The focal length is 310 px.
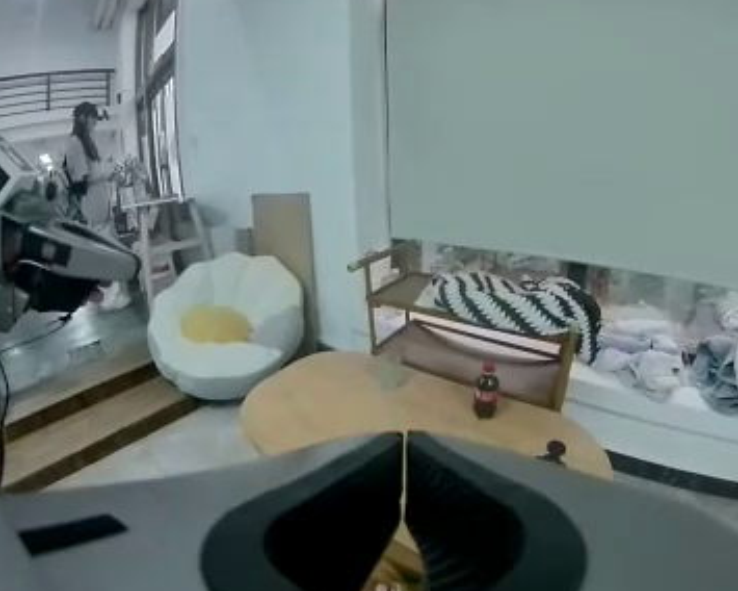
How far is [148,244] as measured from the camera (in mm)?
1895

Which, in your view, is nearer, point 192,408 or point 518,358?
point 518,358

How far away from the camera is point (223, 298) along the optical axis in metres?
1.884

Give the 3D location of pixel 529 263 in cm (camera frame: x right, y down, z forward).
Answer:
(70.6, -14.1, 128.2)

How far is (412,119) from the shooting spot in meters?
1.291

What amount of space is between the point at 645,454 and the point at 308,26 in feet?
7.787

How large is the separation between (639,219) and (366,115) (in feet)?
3.908

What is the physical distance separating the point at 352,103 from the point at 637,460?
1861 millimetres

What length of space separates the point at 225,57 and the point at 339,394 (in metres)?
2.366

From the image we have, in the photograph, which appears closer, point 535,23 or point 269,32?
point 535,23

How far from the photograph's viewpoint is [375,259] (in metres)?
1.089

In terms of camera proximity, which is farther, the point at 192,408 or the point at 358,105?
the point at 192,408

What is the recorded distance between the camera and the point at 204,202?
8.675 feet

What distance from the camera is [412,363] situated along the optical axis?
1071mm

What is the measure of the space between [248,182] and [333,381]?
5.277 ft

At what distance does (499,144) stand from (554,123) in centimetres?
21.9

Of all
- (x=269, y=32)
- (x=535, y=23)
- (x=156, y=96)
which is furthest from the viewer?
(x=156, y=96)

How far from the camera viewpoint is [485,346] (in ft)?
3.752

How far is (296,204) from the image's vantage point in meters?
1.714

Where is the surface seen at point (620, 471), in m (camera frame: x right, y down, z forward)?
(0.950, 0.701, 0.910)

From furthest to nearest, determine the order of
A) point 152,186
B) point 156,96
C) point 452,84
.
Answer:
point 152,186 > point 156,96 > point 452,84

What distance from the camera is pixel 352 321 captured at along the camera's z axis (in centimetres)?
168.9

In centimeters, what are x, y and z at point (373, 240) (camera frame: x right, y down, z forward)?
(1.8, -26.9, 153.2)
